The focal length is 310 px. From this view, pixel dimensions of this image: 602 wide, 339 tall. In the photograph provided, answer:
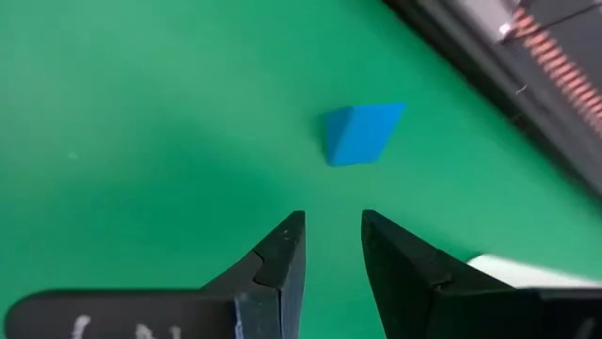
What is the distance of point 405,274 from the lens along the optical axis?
0.068 m

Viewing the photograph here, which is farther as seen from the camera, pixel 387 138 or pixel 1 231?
pixel 387 138

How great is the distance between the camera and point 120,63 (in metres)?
0.122

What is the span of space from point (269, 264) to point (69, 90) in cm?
11.0

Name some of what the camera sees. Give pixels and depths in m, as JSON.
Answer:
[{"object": "green table", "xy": [140, 123], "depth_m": 0.127}, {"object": "loose blue block", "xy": [362, 135], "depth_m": 0.159}]

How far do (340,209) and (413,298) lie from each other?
0.104 m

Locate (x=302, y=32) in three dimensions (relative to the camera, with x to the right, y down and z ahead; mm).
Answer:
(-1, -70, 151)

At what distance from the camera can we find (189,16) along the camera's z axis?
13.0 centimetres

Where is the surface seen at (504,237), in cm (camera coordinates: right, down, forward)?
(15.1, 4.9, 22.6)

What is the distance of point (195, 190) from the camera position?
137 mm

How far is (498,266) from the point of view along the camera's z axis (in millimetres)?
217

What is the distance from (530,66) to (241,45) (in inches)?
7.85

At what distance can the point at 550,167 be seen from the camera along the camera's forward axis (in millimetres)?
244

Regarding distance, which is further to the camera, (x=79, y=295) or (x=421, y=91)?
(x=421, y=91)

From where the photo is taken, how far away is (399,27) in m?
0.175

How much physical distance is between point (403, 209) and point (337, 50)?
10.0 centimetres

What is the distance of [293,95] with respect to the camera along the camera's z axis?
152 mm

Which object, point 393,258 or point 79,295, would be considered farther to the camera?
point 393,258
